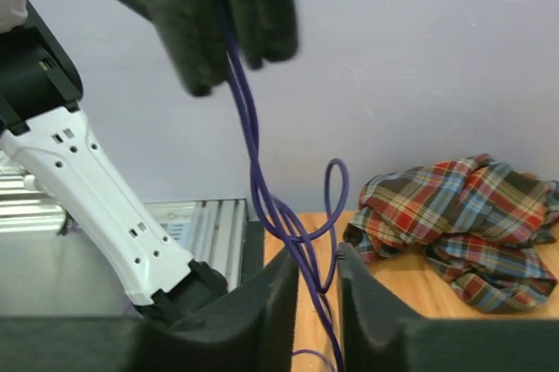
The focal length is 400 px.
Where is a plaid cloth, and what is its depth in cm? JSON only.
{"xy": [464, 208], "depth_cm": 57.8}
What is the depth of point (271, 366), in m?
0.081
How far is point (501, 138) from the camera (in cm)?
72.1
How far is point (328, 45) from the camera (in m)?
0.584
